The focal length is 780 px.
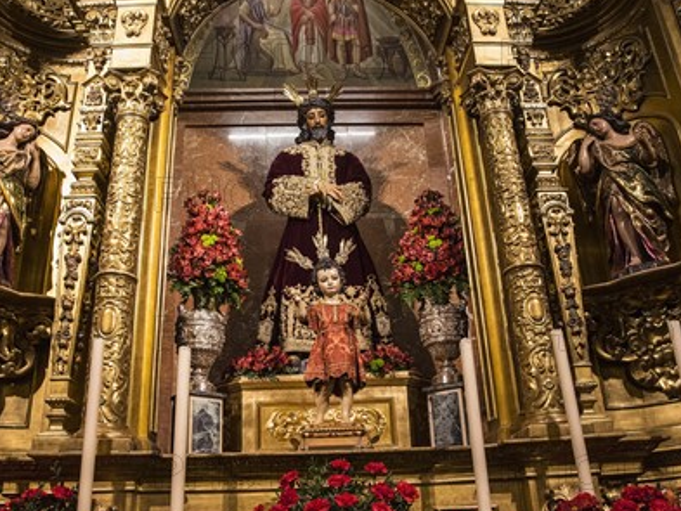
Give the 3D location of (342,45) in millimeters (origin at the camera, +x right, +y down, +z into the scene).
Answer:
(22, -2985, 11001)

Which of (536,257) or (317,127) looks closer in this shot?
(536,257)

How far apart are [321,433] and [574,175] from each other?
3611 millimetres

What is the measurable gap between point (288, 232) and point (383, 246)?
5.63 ft

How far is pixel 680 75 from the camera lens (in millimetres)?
7092

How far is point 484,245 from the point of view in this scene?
685 cm

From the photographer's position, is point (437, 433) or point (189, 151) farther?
point (189, 151)

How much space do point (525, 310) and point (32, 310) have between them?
13.4 feet

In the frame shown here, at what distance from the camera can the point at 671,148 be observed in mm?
7239

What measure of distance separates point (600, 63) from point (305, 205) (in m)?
3.41

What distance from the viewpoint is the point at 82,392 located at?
239 inches

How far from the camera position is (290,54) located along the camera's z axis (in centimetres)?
1088

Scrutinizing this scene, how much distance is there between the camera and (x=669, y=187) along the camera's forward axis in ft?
23.2

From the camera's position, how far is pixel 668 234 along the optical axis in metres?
6.91

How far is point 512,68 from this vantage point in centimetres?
719

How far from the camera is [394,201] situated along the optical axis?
31.4 ft

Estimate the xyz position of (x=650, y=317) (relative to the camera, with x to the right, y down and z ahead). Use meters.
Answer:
(2.64, 0.53, 6.69)

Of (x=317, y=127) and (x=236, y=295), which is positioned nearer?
(x=236, y=295)

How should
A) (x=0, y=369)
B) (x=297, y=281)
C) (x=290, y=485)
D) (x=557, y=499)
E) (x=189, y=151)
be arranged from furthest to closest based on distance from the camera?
1. (x=189, y=151)
2. (x=297, y=281)
3. (x=0, y=369)
4. (x=557, y=499)
5. (x=290, y=485)

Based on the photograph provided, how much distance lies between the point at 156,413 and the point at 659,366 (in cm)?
420

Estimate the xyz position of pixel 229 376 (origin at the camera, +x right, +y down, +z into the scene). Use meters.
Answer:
(-0.99, 1.08, 6.94)

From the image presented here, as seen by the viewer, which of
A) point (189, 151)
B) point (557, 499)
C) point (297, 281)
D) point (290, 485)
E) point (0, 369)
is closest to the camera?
point (290, 485)

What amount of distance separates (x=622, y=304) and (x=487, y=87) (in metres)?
2.27
